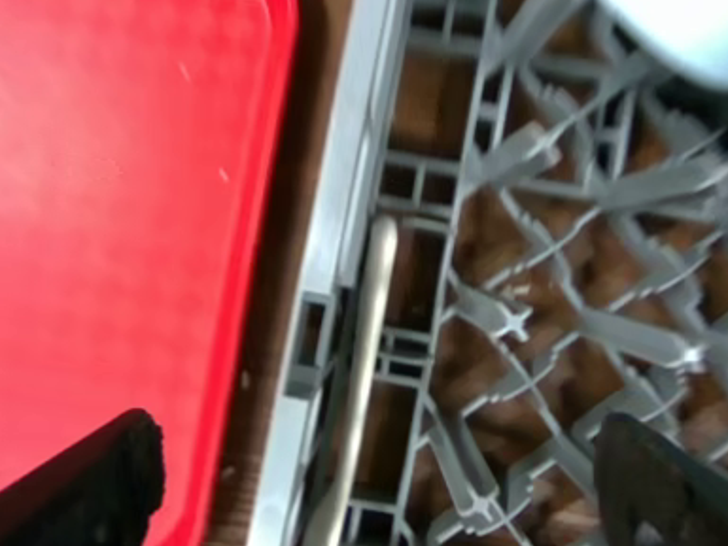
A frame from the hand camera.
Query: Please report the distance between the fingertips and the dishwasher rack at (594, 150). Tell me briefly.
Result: The gap is 0.196 metres.
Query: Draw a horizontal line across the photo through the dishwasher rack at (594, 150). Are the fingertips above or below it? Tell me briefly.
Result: The fingertips appear below the dishwasher rack at (594, 150) in the photo.
